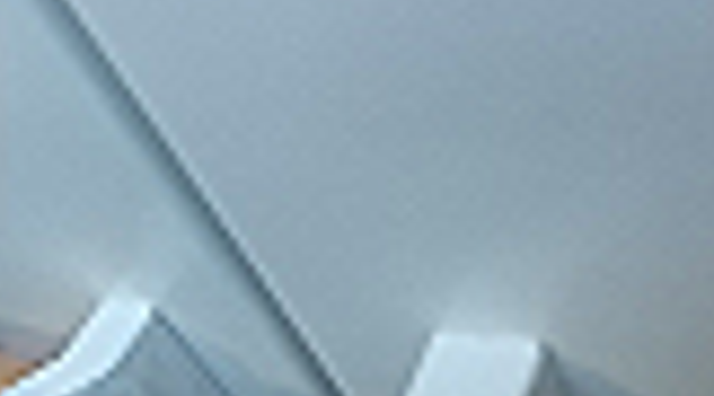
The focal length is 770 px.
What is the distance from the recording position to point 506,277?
0.297ft

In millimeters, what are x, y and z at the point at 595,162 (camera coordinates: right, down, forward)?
(22, -3, 75)

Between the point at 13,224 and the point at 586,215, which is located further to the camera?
the point at 13,224

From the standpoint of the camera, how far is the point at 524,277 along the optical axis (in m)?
0.09

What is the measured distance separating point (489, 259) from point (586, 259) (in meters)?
0.01

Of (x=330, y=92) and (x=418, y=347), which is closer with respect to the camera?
(x=330, y=92)

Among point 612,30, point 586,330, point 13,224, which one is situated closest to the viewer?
point 612,30

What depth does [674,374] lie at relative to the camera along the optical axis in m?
0.09

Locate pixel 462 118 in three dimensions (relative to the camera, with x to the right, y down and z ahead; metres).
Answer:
(0.010, -0.008, 0.079)

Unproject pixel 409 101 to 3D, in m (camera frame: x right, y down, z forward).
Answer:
(0.005, -0.010, 0.080)

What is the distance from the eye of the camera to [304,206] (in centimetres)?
9.8

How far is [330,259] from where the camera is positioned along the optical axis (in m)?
0.10

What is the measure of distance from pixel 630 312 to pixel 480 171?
0.02m

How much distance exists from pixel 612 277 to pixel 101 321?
0.09 metres

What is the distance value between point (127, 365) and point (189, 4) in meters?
0.07

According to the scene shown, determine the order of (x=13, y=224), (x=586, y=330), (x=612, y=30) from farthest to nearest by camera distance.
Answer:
1. (x=13, y=224)
2. (x=586, y=330)
3. (x=612, y=30)

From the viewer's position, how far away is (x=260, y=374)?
0.13 m

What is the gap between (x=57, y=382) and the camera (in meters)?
0.13

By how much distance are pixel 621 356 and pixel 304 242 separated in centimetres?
4.1

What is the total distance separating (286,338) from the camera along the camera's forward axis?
122mm

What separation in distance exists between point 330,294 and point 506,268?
0.03 meters

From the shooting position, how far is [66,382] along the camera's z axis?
126mm

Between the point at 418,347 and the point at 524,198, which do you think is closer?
the point at 524,198
